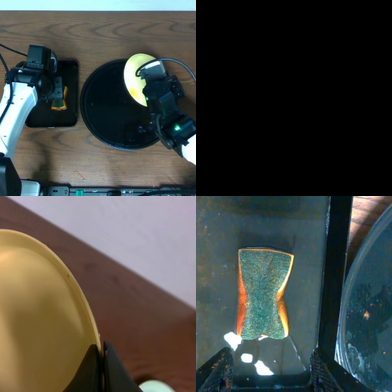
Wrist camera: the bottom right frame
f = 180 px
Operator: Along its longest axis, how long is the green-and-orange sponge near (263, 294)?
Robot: End to end, the green-and-orange sponge near (263, 294) spans about 8.6cm.
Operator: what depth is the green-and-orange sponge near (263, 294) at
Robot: The distance from the camera to the green-and-orange sponge near (263, 294) comes out to 16.7cm.
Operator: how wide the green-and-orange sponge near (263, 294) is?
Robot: In reality, the green-and-orange sponge near (263, 294) is 4.3cm wide.
